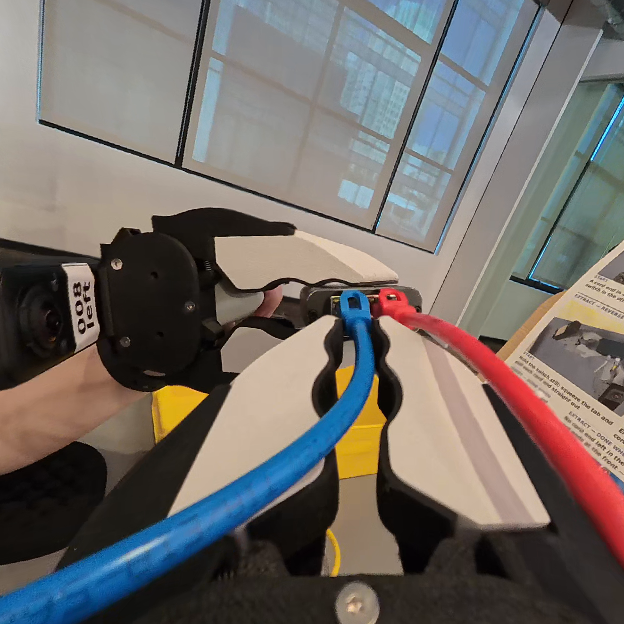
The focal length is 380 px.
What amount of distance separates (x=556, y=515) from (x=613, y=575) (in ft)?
0.035

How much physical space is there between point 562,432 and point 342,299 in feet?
0.297

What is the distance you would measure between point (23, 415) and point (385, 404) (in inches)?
13.43

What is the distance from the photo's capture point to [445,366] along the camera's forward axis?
0.319 ft

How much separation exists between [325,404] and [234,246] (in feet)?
0.389

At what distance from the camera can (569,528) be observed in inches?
2.18

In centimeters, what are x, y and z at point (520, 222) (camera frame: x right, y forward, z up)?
(192.1, 331.2, 80.4)

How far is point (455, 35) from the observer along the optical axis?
2.888m

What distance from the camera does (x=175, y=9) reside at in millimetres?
2433

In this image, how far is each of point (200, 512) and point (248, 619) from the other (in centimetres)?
1.7

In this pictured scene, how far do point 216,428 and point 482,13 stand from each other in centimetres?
381.1

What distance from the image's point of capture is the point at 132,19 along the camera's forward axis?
2400 mm

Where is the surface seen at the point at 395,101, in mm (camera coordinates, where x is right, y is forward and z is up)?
(665, 2969, 1588)

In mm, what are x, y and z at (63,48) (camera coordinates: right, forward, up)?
(-1302, 2373, 1396)

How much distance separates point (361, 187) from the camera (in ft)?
10.375

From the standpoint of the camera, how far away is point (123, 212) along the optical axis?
2.704 meters

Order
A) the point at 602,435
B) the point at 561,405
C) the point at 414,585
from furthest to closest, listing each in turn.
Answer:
1. the point at 561,405
2. the point at 602,435
3. the point at 414,585

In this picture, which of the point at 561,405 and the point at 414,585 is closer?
the point at 414,585

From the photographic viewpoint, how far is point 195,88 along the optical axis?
2601mm

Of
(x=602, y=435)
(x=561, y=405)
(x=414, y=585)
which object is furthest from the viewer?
(x=561, y=405)

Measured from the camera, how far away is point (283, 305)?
3.079m
